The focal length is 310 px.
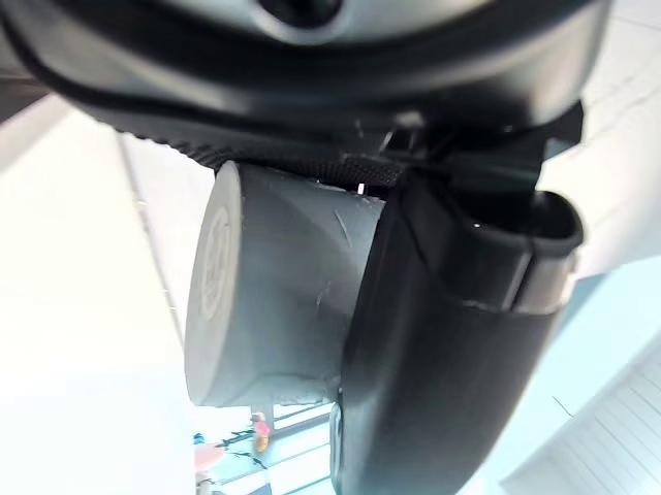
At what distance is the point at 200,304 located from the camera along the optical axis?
3.41 inches

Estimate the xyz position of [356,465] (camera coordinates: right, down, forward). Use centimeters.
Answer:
(0.3, 4.8, 7.4)

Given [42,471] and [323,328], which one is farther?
[42,471]

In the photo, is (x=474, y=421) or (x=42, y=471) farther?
(x=42, y=471)

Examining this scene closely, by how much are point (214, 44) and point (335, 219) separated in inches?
1.86

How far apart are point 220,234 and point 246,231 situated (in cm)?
1.4

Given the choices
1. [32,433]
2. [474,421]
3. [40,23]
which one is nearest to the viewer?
[40,23]

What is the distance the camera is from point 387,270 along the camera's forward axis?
0.06 m

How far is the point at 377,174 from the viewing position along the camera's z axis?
0.284 feet

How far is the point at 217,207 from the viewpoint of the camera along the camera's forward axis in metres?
0.09

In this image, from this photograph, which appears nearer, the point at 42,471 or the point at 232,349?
the point at 232,349

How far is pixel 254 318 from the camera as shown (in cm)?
7.2

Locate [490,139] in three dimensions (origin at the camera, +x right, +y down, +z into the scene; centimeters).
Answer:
(2.5, -2.0, 5.4)

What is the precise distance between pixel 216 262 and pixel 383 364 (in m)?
0.05

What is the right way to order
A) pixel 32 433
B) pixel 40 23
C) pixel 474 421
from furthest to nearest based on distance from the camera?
1. pixel 32 433
2. pixel 474 421
3. pixel 40 23

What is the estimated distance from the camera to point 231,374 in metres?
0.07

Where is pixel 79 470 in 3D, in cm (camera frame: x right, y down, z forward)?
(-18.4, 14.6, 21.4)

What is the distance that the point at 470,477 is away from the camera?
0.232ft

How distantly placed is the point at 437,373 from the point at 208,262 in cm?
6.5

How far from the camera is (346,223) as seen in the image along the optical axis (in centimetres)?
8.5

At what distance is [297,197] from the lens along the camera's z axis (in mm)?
83

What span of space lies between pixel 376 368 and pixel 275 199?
47 mm

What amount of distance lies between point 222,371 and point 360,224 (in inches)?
1.99
